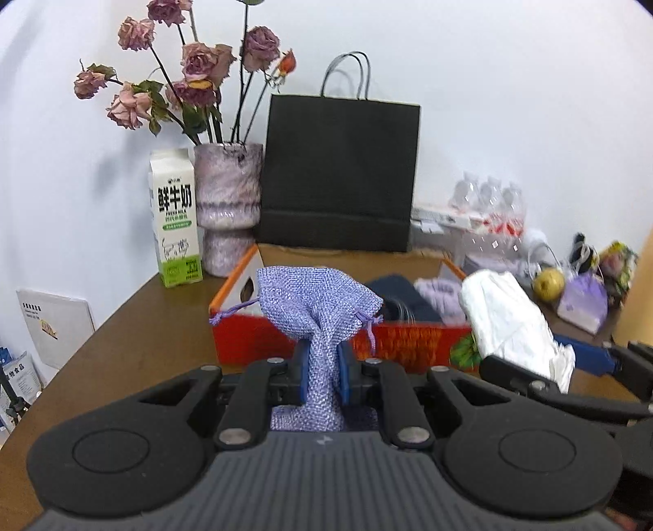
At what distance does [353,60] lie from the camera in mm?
499

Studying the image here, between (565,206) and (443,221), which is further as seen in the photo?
(565,206)

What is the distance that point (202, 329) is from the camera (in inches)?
14.95

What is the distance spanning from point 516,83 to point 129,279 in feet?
3.46

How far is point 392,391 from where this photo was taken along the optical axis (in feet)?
0.27

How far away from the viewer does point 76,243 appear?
626mm

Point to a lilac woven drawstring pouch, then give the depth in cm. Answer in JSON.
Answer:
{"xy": [314, 311], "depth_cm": 17.0}

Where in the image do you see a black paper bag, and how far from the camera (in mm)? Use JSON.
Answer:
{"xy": [339, 176], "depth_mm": 482}

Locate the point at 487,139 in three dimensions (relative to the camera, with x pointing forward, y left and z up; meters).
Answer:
(0.552, -0.357, 0.289)

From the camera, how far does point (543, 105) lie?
0.51 metres

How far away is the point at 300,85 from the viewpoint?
51.9cm

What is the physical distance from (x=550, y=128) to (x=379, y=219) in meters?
0.53

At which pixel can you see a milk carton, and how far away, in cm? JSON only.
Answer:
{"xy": [176, 217], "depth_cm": 45.6}

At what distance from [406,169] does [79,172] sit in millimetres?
768

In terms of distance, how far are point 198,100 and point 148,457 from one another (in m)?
0.46

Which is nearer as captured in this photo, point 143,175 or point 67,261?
point 143,175

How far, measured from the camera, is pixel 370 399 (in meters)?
0.10

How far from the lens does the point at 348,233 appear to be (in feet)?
1.68

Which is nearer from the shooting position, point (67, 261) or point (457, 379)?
point (457, 379)

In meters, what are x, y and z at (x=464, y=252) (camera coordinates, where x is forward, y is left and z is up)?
(0.585, -0.289, 0.041)
